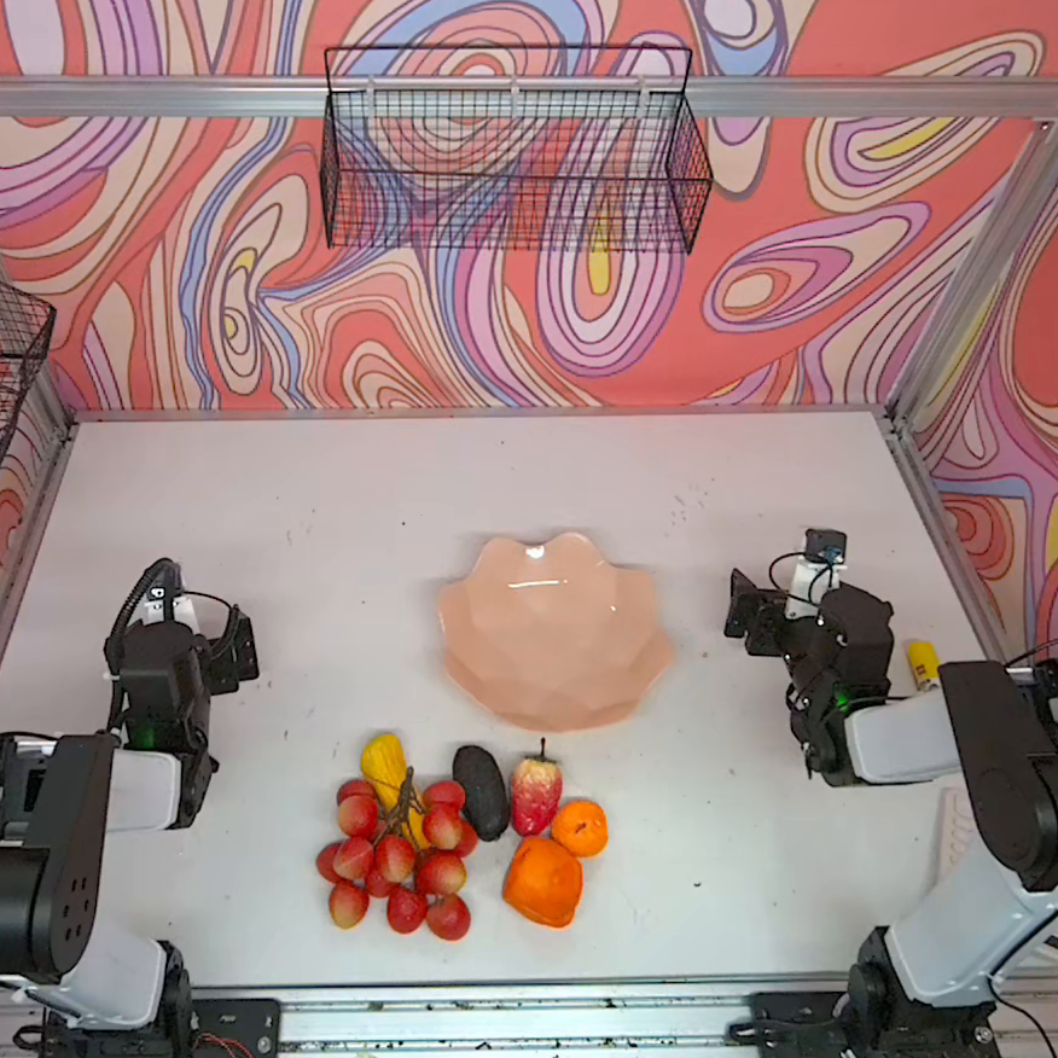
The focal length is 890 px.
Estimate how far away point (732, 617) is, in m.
0.912
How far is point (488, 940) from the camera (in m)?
0.808
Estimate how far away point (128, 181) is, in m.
1.014
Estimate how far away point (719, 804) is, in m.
0.887
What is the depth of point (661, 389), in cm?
127.0
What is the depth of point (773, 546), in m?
1.093
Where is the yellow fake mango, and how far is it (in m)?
(384, 759), 0.871 m
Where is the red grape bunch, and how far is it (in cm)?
(378, 853), 79.0 cm
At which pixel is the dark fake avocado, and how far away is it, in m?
(487, 801), 0.845 m
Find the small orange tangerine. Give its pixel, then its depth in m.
(580, 825), 0.832 m
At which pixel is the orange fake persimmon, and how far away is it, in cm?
(544, 875), 78.3 cm
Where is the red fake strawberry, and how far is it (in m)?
(536, 783), 0.850 m
